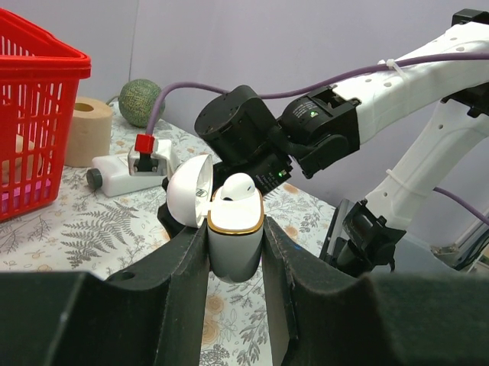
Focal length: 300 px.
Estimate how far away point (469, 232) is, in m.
0.701
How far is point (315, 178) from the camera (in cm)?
82.3
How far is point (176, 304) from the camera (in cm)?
6.4
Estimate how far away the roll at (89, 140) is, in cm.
60.4
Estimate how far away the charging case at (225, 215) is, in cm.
12.0
